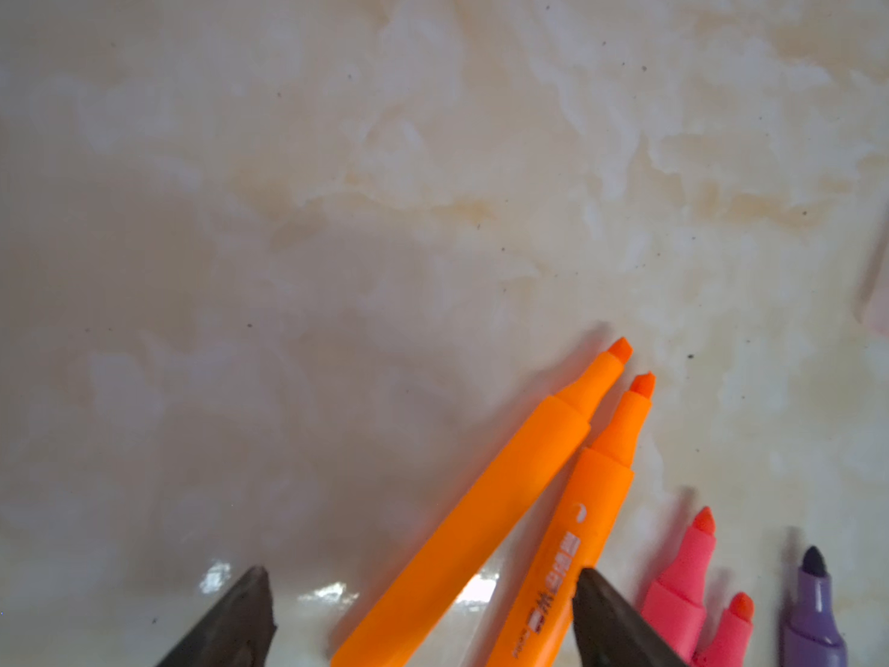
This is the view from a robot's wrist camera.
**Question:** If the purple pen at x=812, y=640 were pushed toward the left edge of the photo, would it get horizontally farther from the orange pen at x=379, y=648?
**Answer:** no

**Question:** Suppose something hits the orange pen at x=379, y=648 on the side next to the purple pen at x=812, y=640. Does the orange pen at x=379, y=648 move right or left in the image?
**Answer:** left

